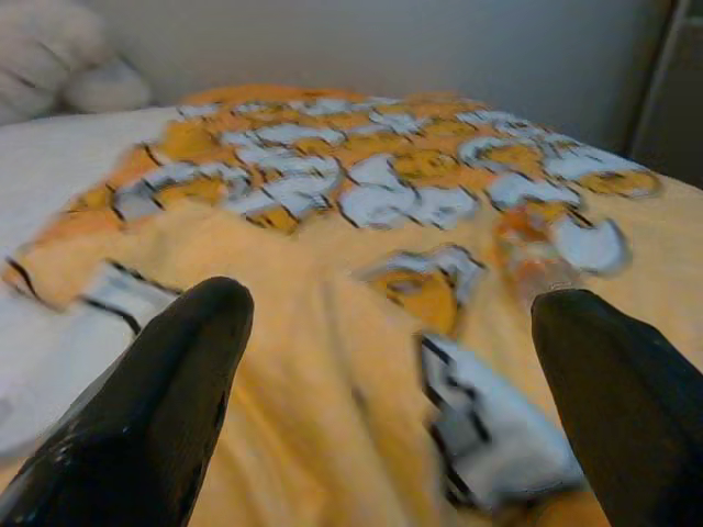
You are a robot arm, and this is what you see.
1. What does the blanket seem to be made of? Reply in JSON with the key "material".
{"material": "fabric"}
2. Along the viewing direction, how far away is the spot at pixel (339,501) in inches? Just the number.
9.4
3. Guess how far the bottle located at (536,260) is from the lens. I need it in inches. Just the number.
15.1
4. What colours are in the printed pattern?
The print has orange and white shapes with black outlines on a yellow-orange background.
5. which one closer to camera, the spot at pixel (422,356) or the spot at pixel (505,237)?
spot at pixel (422,356)
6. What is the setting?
on a bed
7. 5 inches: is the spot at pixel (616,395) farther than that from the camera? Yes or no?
No
